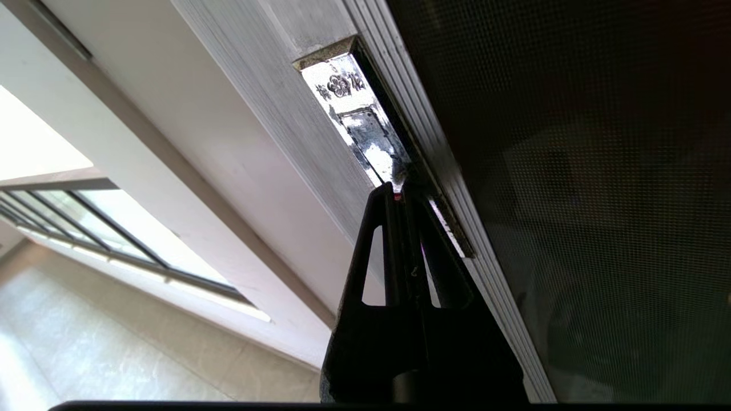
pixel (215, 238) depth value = 3.0 ft
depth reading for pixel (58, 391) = 8.7 ft
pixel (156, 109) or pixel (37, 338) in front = pixel (156, 109)
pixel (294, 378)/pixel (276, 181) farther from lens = pixel (294, 378)
